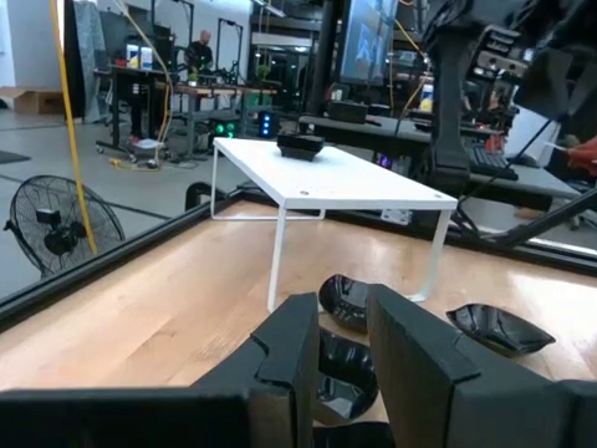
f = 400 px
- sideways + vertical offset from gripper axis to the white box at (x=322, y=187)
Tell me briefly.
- Move the gripper 1 centimetre right and 5 centimetres down.
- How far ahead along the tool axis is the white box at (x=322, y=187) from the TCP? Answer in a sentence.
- The approach-axis offset between the TCP and the white box at (x=322, y=187) is 33 centimetres.
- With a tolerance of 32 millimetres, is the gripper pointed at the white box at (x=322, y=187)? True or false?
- False
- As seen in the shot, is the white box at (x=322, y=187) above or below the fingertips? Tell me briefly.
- In the shot, the white box at (x=322, y=187) is above the fingertips.
